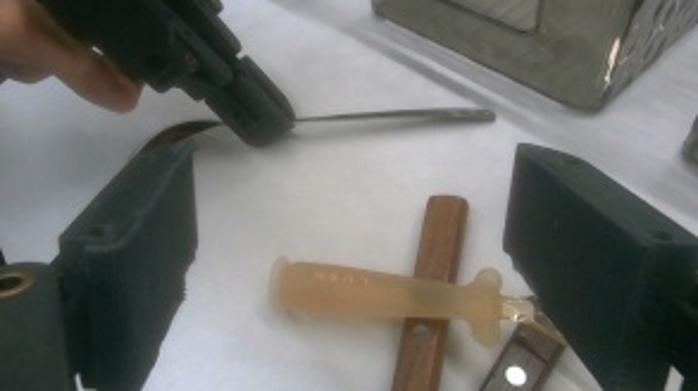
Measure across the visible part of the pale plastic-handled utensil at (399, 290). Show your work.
Real span ≈ 8.8 cm
Endpoints: (275, 269), (533, 314)
Span in pixels = √((533 − 275)² + (314 − 269)²) = 262 px
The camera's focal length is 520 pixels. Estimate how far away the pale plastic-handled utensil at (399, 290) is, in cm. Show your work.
Distance = focal length × real span / span in pixels = 520 × 8.8 / 262 = 17.5 cm
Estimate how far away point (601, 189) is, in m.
0.082
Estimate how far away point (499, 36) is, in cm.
25.3
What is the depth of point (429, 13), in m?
0.284
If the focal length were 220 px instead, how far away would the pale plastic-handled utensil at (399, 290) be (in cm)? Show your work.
Distance = focal length × real span / span in pixels = 220 × 8.8 / 262 = 7.4 cm
